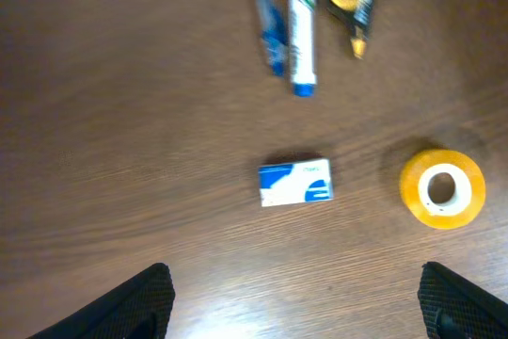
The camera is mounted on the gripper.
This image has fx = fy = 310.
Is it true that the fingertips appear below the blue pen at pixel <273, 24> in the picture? Yep.
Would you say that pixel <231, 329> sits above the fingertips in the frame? Nope.
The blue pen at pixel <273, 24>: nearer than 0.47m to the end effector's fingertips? Yep
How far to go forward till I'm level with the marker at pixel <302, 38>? 6.7in along the approach axis.
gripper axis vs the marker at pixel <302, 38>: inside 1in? Nope
